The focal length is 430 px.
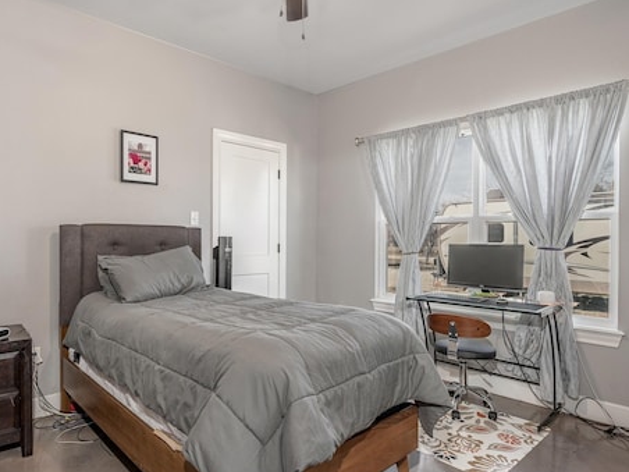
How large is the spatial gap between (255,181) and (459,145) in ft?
6.07

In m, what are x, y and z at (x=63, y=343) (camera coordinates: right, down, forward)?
(-1.67, 0.71, 2.65)

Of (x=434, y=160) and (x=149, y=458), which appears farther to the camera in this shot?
(x=434, y=160)

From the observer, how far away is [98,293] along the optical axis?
2739mm

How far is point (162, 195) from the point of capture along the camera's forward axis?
11.1 ft

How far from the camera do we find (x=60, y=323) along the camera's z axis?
2.73 meters

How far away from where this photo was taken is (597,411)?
3.03m

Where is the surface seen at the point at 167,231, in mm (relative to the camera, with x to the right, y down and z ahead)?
(-1174, -32, 3299)

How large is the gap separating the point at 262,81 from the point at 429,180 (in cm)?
186

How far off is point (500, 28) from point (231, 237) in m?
2.69

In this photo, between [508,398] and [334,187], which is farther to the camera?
[334,187]

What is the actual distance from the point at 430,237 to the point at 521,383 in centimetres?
134

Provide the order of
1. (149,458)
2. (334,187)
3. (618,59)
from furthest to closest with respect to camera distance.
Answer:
1. (334,187)
2. (618,59)
3. (149,458)

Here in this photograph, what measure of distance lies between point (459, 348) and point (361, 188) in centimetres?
197

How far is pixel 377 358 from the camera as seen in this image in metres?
1.85

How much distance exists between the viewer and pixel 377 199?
426cm

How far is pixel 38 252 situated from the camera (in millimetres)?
2680

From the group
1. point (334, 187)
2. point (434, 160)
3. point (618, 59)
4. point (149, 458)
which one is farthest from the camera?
point (334, 187)

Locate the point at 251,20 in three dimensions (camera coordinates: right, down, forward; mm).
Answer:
(-480, -1590, 3175)

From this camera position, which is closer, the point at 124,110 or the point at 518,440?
the point at 518,440

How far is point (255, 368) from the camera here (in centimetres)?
142

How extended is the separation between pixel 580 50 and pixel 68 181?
3.64 meters

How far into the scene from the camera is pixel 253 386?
1.38 m
